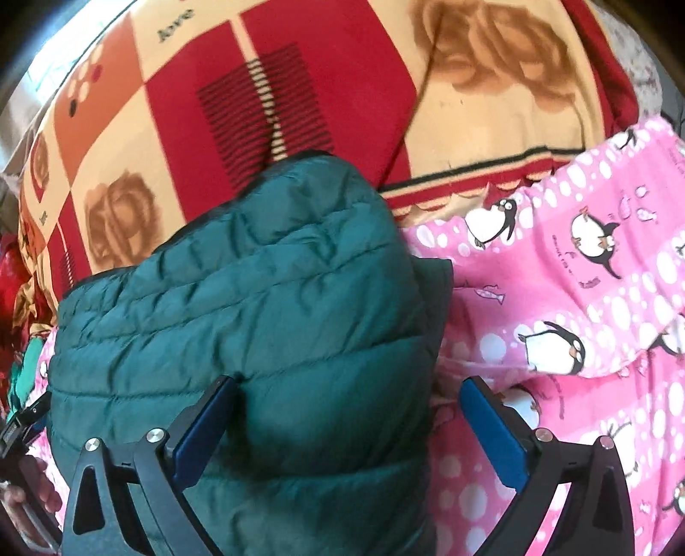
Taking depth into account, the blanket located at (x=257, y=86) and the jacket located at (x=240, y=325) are 22 centimetres apart.
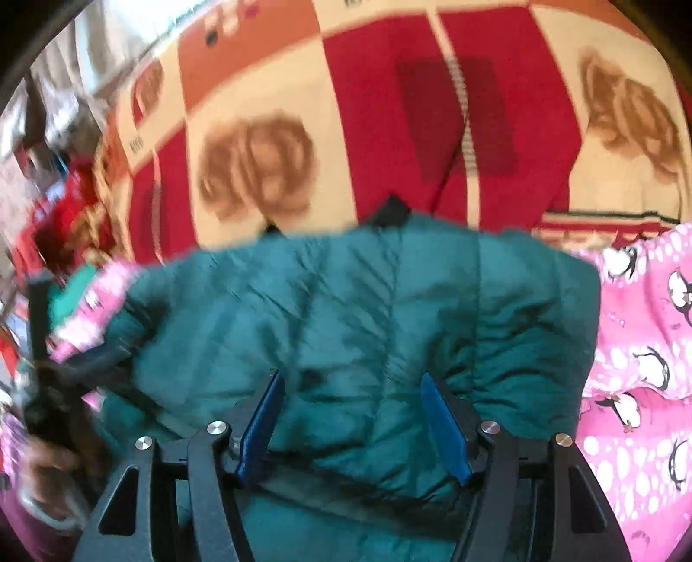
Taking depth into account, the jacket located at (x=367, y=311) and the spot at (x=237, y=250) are 13 centimetres apart.
